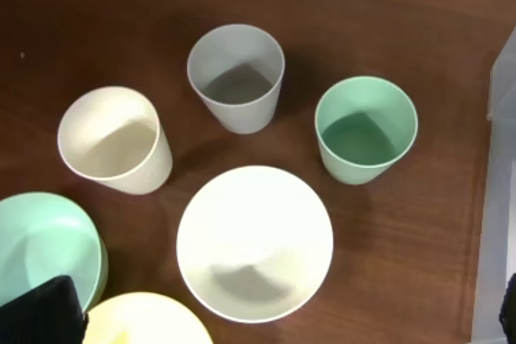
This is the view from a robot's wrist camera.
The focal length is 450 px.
(1) How much farther forward along the tool axis is the white cup @ [112, 142] than the fingertips? Use centimetres.
Solution: 27.5
(2) What is the lateral distance, with direction, from the gripper tips to the white bowl @ [255, 231]? Use centimetres. Count right as positive.
Solution: -3.6
(3) For the green cup @ [367, 113], what's the left/right correction for the gripper? Use centimetres. Positive means right.
Solution: +6.3
